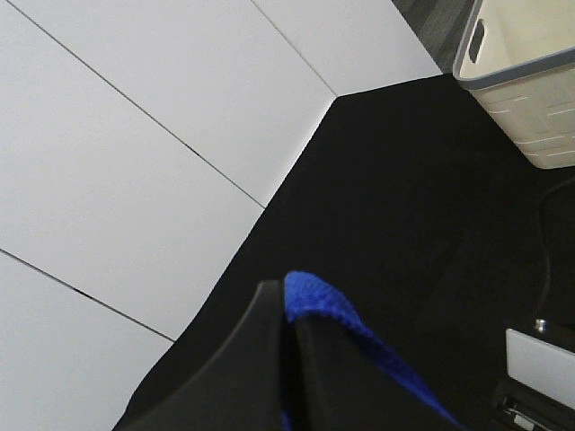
So how much further back is the spot at (18, 20) than the spot at (450, 395), then? -> 33.4 centimetres more distance.
So how much further back is the spot at (44, 133) than the spot at (496, 177), then? -> 20.6 centimetres more distance.
So how much further back is the spot at (365, 32) than the spot at (476, 62), then? -> 69.7 centimetres more distance.
Find the distance between the spot at (46, 264) and the spot at (476, 62). -> Straight line: 90.2 centimetres.
Please tell me the depth of the spot at (46, 264) as seen from the camera. -> I'd estimate 93.8 centimetres.
